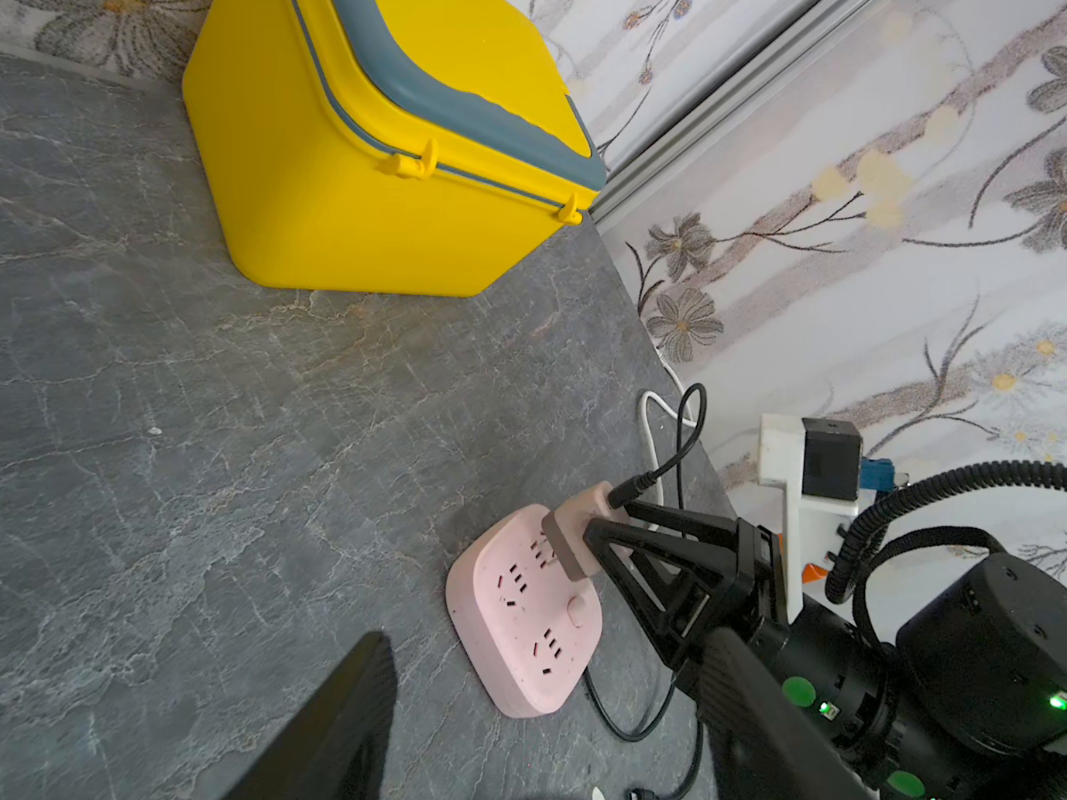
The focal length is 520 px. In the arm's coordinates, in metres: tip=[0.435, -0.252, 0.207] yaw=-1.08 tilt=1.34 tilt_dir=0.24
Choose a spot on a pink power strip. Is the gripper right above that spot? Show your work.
Pink power strip: pixel (518, 628)
Going straight down, the gripper lands at: (171, 779)
Offset right in the picture ≈ 0.145 m
Offset up in the picture ≈ 0.077 m
Picture right, in the arm's axes = (cos(yaw), sin(yaw)) = (cos(-1.08), sin(-1.08)) = (0.471, -0.882)
Picture up, in the arm's axes = (-sin(yaw), cos(yaw)) = (0.882, 0.471)
Move = offset right * picture right + offset up * picture up = 0.145 * (0.471, -0.882) + 0.077 * (0.882, 0.471) = (0.136, -0.092) m
Goal = tip + move = (0.435, -0.252) + (0.136, -0.092) = (0.571, -0.344) m
Length of the move = sqrt(0.136^2 + (-0.092)^2) = 0.164 m
Lined up (within 0.02 m)? 0.164 >= 0.02, so no
